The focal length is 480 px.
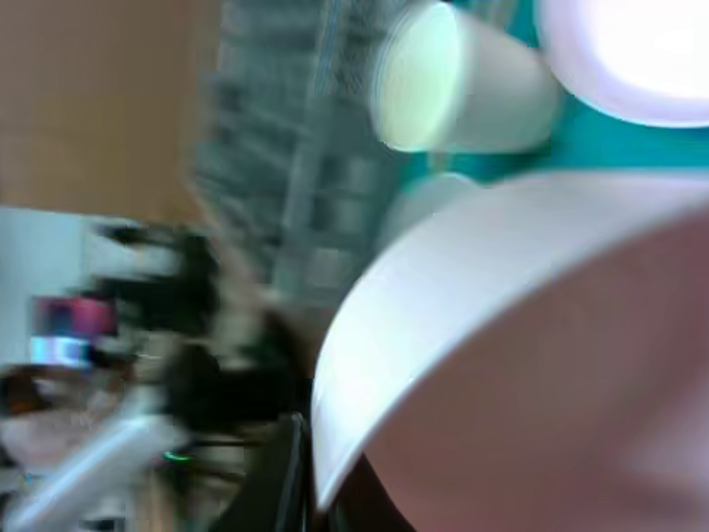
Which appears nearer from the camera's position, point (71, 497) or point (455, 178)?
point (455, 178)

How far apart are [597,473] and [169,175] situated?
0.93m

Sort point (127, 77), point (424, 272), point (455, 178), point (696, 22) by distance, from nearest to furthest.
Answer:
point (424, 272)
point (696, 22)
point (455, 178)
point (127, 77)

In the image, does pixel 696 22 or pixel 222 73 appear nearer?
pixel 696 22

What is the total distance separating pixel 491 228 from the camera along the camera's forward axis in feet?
0.28

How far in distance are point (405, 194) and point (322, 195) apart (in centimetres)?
6.8

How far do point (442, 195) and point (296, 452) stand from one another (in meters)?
0.27

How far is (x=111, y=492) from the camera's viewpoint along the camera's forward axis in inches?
19.11

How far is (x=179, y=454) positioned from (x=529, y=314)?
0.48m

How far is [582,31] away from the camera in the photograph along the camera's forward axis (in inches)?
10.40

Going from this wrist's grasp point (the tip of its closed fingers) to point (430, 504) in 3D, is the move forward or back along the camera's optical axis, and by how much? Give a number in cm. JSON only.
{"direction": "forward", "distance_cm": 4.1}

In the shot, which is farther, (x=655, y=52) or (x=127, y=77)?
(x=127, y=77)

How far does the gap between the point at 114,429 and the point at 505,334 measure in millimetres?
483

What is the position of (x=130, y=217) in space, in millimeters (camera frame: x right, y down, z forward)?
(-456, -98, 935)

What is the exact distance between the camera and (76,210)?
883 mm

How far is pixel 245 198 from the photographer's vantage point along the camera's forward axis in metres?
0.67

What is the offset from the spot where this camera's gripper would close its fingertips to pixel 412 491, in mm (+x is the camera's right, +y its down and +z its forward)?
(25, 28, 40)

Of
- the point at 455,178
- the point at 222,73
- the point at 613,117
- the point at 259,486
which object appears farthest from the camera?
the point at 222,73

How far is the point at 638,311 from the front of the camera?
0.424ft

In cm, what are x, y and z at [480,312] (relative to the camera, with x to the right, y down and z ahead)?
(1.7, 0.6, 6.7)

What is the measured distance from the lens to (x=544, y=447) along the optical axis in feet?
0.47

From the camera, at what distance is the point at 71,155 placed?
0.84 m

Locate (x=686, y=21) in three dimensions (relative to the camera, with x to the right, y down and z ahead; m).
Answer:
(0.150, -0.111, 0.231)

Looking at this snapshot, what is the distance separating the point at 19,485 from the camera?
0.49 meters

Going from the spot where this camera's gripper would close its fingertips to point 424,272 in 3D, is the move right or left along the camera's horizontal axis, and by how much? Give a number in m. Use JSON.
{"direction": "right", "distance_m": 0.022}

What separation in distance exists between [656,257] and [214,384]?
45.1 centimetres

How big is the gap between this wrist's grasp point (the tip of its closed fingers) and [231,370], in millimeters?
438
